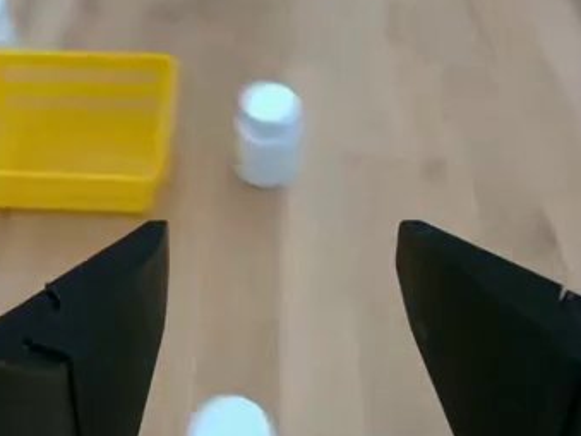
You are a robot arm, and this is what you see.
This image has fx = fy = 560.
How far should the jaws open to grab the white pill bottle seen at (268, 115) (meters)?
0.042
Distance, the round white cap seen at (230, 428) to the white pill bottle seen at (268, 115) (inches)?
7.2
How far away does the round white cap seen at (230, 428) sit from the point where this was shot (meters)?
0.238
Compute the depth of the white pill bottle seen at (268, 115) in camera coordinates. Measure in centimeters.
35.3
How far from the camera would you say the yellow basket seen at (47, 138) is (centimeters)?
42.9
